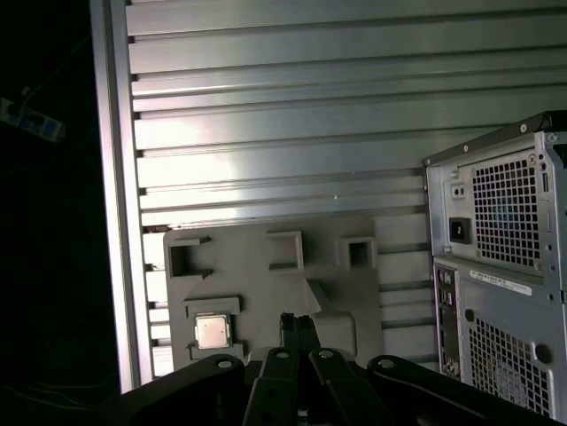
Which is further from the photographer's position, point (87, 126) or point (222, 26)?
point (87, 126)

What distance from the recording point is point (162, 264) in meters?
0.370

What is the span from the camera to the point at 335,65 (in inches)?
14.40

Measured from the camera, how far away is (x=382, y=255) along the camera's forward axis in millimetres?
368

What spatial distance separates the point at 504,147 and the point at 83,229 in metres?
1.270

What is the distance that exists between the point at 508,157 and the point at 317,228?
7.03 inches

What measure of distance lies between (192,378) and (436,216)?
0.320 m

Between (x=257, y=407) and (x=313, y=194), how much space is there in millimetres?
296

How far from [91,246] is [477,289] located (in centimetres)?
122.5

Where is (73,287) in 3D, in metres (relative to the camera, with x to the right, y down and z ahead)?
(-0.720, 0.235, 1.200)

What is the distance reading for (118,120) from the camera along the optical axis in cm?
36.9

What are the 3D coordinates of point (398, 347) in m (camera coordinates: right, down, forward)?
(0.123, 0.134, 0.368)

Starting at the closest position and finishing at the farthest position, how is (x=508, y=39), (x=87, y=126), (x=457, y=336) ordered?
(x=457, y=336), (x=508, y=39), (x=87, y=126)

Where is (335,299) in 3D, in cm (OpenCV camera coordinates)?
(5.6, 8.2, 36.4)

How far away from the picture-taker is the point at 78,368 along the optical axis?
47.60 inches

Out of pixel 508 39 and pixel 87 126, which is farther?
pixel 87 126

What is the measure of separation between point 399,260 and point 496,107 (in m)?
0.190

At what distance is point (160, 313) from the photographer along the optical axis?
36.8 cm

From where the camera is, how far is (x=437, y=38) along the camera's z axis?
0.364m

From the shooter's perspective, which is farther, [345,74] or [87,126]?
[87,126]

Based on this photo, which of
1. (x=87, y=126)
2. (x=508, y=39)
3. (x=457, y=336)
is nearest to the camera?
(x=457, y=336)

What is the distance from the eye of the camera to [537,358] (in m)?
0.219

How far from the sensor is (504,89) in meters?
0.365
